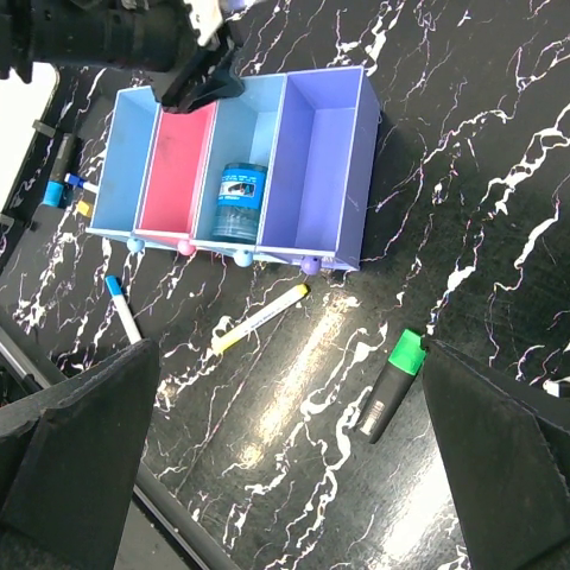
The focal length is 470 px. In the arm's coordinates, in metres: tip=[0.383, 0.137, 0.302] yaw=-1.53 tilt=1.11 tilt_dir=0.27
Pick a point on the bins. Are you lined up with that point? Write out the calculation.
Bins: at (321, 166)
Where the gripper would land if it went straight down: (432, 366)
Offset right in the picture ~ -0.095 m
Offset up in the picture ~ 0.202 m
Picture right, in the arm's axes = (cos(yaw), sin(yaw)) = (cos(-1.53), sin(-1.53)) = (0.041, -0.999)
Picture up, in the arm's axes = (-sin(yaw), cos(yaw)) = (0.999, 0.041)
Move = offset right * picture right + offset up * picture up = -0.095 * (0.041, -0.999) + 0.202 * (0.999, 0.041) = (0.198, 0.103) m
Goal = tip + move = (0.383, 0.137) + (0.198, 0.103) = (0.581, 0.240) m
Distance to move = sqrt(0.198**2 + 0.103**2) = 0.223 m
Lined up (within 0.02 m)? 0.223 >= 0.02, so no
